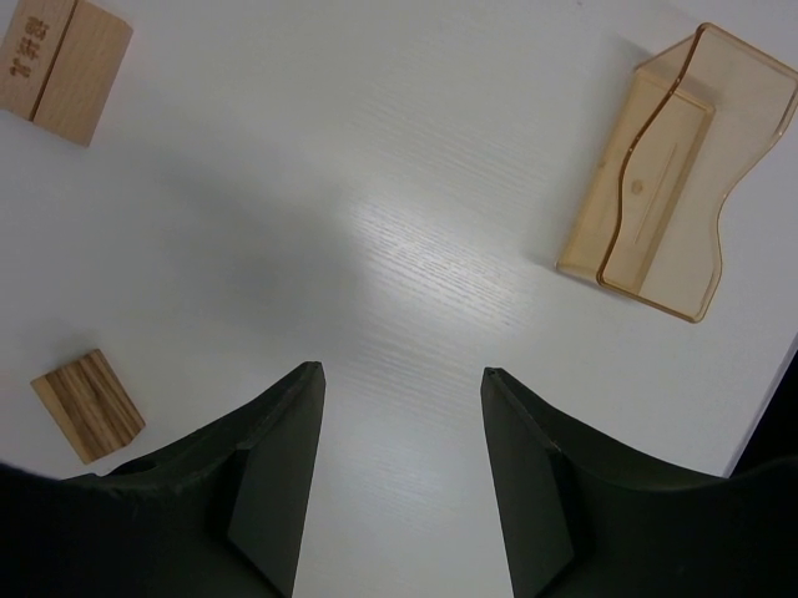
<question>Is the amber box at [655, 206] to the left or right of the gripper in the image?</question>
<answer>right</answer>
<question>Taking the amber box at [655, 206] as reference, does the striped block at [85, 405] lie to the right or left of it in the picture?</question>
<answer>left</answer>
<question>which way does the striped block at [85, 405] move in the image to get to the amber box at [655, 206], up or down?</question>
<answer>up</answer>
